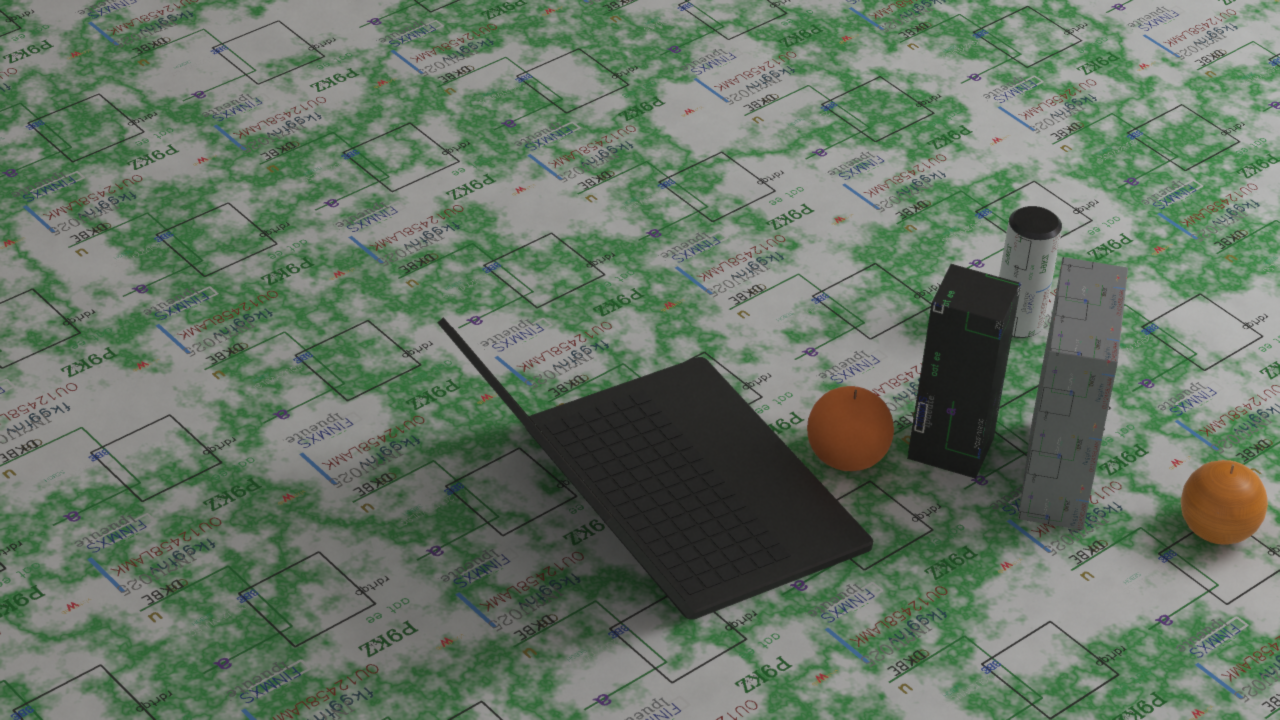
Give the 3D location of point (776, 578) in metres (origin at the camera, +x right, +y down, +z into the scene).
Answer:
(0.125, 0.201, 3.002)

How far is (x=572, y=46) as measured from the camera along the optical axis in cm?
365.2

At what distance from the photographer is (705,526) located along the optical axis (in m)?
3.047

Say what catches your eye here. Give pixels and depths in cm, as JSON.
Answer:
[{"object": "can", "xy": [1031, 264], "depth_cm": 324.3}, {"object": "box", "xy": [963, 370], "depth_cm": 306.6}]

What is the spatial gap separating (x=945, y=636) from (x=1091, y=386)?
26.4 cm

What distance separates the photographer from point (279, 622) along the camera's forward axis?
2.935m

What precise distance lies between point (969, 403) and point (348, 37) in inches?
36.65

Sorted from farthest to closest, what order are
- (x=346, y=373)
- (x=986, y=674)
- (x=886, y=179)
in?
(x=886, y=179) → (x=346, y=373) → (x=986, y=674)

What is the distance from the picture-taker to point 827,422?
3.095m

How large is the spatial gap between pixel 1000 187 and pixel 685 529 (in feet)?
2.189

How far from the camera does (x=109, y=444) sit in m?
3.101

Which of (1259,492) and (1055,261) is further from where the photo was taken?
(1055,261)

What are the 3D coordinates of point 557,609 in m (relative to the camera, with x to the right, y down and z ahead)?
(-0.075, 0.227, 2.970)

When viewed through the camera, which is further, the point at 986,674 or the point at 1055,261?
the point at 1055,261

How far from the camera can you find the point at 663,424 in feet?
10.347

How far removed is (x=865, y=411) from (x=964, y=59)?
0.720m

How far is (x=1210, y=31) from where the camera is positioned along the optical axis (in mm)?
3756

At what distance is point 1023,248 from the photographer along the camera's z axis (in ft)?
10.609
